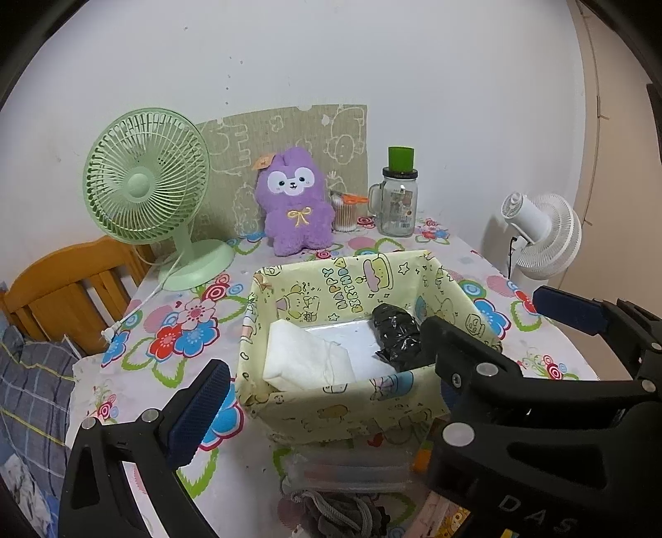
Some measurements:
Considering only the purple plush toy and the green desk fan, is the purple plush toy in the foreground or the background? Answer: the background
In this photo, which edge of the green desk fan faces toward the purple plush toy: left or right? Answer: right
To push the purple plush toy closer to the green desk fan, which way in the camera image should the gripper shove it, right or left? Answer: left
